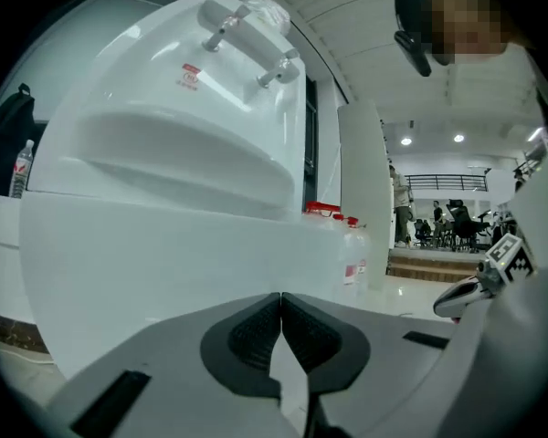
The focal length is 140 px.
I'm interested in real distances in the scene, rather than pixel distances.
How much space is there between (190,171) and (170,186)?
0.060 feet

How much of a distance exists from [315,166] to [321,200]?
1.246ft

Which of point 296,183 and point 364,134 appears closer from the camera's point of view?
point 296,183

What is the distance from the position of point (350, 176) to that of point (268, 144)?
3.880 ft

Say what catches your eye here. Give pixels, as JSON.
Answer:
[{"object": "flat white door", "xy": [166, 263]}]

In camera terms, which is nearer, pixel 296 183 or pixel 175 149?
pixel 175 149

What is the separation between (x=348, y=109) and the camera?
45.31 inches

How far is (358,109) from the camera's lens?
1073mm

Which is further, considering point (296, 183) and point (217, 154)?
point (296, 183)

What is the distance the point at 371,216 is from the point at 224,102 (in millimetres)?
1169

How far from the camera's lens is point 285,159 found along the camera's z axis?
212 mm

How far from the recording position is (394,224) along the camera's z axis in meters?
1.495

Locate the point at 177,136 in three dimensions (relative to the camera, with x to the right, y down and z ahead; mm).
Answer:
(-59, -51, 68)

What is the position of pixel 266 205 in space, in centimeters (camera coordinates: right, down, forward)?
(-0.9, -1.5, 15.6)

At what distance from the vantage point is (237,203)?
0.417 feet

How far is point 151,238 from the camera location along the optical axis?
7.9cm

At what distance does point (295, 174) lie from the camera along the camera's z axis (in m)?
0.214

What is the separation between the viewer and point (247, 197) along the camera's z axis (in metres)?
0.133
